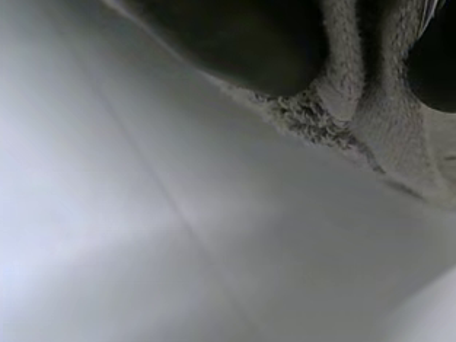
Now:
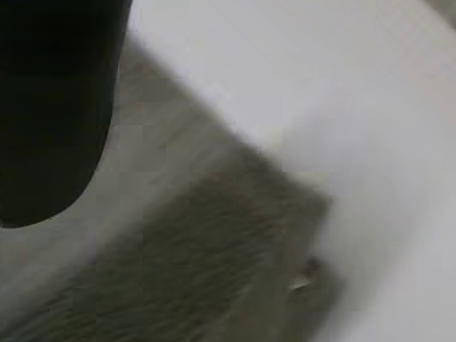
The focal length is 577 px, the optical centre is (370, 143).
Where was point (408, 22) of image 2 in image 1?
out of view
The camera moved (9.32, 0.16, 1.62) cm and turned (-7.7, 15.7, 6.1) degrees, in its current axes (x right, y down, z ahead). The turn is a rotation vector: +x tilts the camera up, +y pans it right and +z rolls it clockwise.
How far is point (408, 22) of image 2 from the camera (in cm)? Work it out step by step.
Same point in image 1: out of view, so can't triangulate
Depth ≈ 59.9 cm
